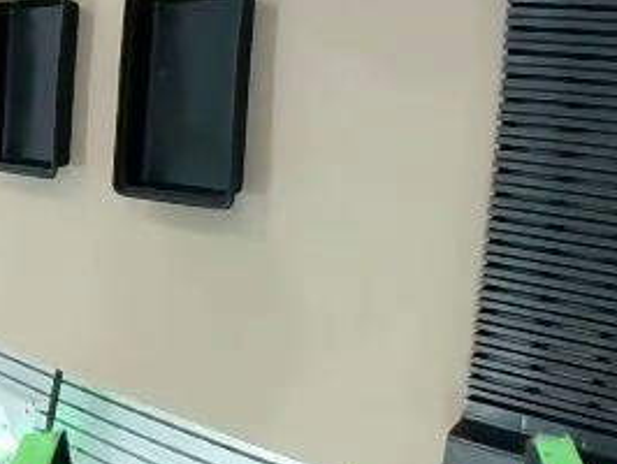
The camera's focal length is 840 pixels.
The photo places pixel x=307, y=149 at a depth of 66 cm.
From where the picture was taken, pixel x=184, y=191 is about 71 cm away.
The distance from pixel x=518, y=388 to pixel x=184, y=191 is 33 cm.
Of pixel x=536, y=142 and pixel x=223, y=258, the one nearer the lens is pixel x=536, y=142.
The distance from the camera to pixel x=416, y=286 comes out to 61 cm.
